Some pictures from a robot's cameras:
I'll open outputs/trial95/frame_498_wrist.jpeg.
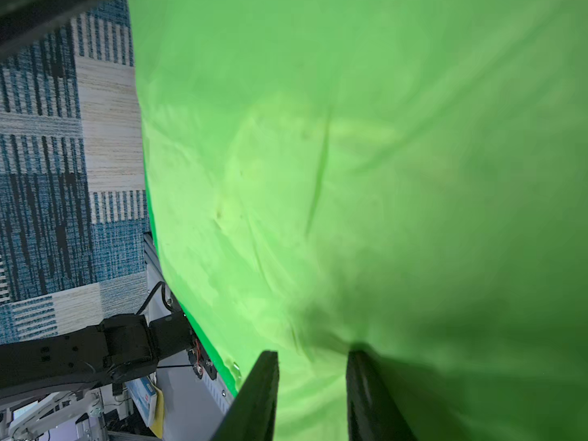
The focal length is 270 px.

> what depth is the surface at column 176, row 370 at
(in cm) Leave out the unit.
64.8
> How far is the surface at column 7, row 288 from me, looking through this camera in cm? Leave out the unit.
59.7
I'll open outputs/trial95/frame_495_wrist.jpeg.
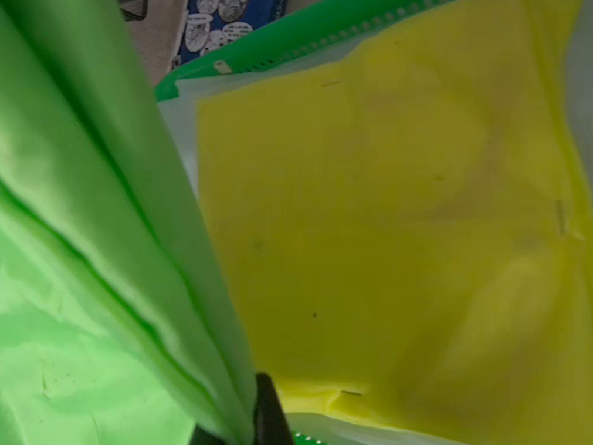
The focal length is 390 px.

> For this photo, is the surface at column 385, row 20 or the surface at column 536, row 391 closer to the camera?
surface at column 536, row 391
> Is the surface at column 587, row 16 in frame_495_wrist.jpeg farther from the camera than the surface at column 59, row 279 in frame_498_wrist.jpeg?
No.
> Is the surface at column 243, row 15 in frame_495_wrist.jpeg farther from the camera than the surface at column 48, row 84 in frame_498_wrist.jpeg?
No.
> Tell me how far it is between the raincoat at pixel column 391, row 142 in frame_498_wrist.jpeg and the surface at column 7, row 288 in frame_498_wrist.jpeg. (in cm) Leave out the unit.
81.9
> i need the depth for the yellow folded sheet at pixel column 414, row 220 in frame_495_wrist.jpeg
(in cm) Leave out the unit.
19.7
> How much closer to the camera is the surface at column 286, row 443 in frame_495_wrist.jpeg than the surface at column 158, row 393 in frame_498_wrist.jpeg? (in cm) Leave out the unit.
70.4
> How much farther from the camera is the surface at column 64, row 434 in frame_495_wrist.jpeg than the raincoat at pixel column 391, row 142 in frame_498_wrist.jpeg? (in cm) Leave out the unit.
9.9
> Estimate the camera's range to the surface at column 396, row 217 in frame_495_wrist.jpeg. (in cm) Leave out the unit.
20.1
